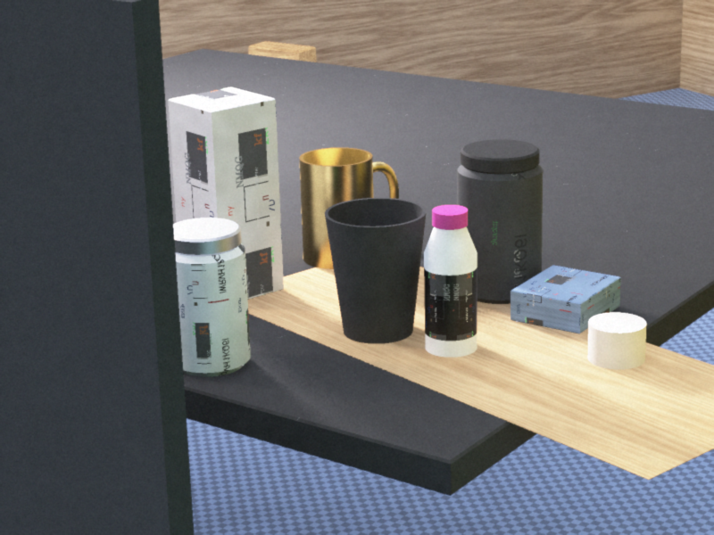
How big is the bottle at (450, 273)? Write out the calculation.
Real span ≈ 13.1 cm
Edge pixels: (450, 205), (450, 357)
Span in the image = 357 - 205 = 152 px
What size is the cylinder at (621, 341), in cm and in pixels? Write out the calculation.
Real span ≈ 4.7 cm
Edge pixels: (588, 341), (645, 341)
Span in the image = 645 - 588 = 57 px
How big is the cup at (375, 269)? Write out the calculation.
Real span ≈ 13.4 cm
Edge pixels: (375, 198), (375, 343)
Span in the image = 343 - 198 = 145 px
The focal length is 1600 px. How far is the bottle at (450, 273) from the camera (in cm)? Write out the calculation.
Depth = focal length * real span / span in the image = 1600 * 13.1 / 152 = 137.9 cm
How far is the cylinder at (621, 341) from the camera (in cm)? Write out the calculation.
Depth = focal length * real span / span in the image = 1600 * 4.7 / 57 = 131.9 cm
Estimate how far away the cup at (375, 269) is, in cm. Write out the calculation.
Depth = focal length * real span / span in the image = 1600 * 13.4 / 145 = 147.9 cm
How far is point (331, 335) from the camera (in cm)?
143.5
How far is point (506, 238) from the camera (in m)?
1.473
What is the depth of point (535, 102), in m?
2.279
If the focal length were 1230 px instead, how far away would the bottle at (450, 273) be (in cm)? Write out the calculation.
Depth = focal length * real span / span in the image = 1230 * 13.1 / 152 = 106.0 cm
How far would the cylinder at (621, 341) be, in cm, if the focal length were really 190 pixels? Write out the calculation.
Depth = focal length * real span / span in the image = 190 * 4.7 / 57 = 15.7 cm
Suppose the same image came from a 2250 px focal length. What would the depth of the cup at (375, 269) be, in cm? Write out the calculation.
Depth = focal length * real span / span in the image = 2250 * 13.4 / 145 = 207.9 cm
